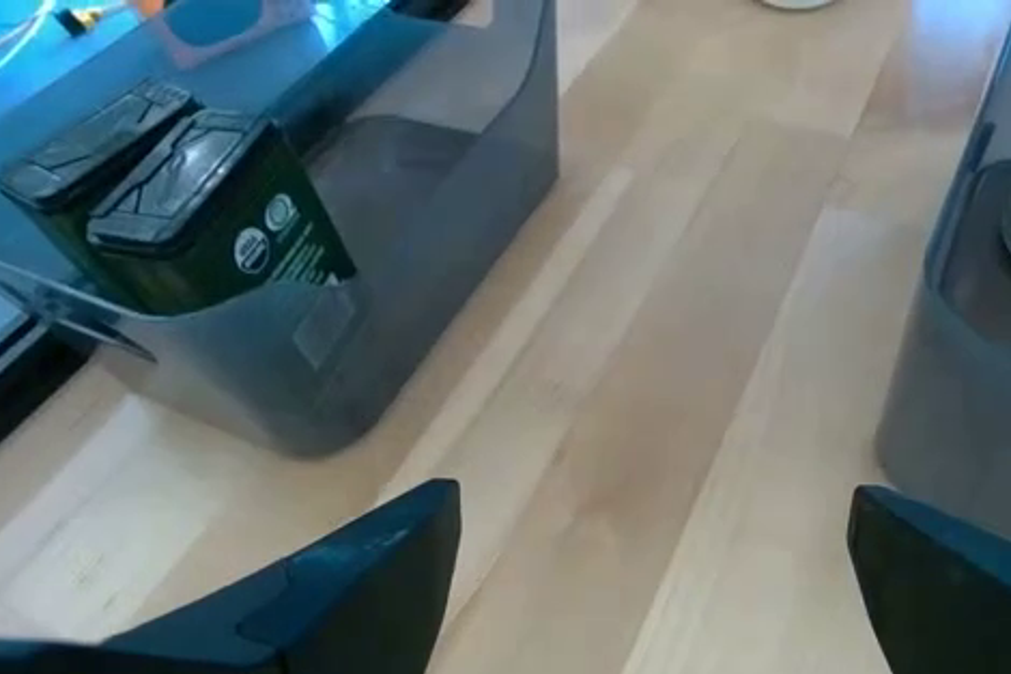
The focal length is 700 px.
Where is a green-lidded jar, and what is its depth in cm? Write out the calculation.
Pixel: (209, 227)
Endpoints: (117, 276), (308, 176)
Apparent size = sqrt((308 - 117)**2 + (276 - 176)**2) = 216 px
Actual size ~ 6.1 cm
Depth = focal length * actual size / apparent size = 700 * 6.1 / 216 = 19.8 cm
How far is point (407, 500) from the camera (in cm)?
9.5
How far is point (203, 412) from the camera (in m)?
0.23
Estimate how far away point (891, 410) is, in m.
0.19
